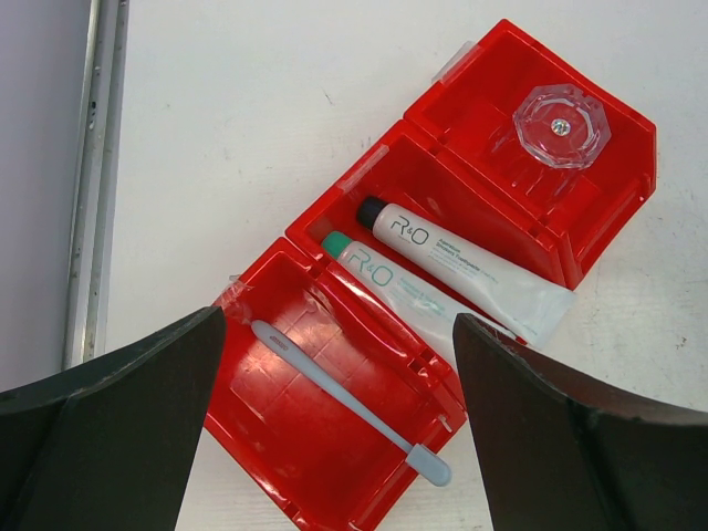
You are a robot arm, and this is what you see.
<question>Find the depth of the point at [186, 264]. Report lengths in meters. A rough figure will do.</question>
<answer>The point at [186, 264] sits about 0.37 m away.</answer>
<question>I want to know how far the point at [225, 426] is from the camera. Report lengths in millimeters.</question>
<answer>Its depth is about 268 mm.</answer>
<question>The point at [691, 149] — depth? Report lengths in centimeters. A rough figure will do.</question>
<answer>About 39 cm.</answer>
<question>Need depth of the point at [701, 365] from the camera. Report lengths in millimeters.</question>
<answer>It's roughly 347 mm from the lens.</answer>
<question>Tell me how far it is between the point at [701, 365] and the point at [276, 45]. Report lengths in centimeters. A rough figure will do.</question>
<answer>Roughly 47 cm in a straight line.</answer>
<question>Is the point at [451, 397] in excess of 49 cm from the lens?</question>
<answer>No.</answer>
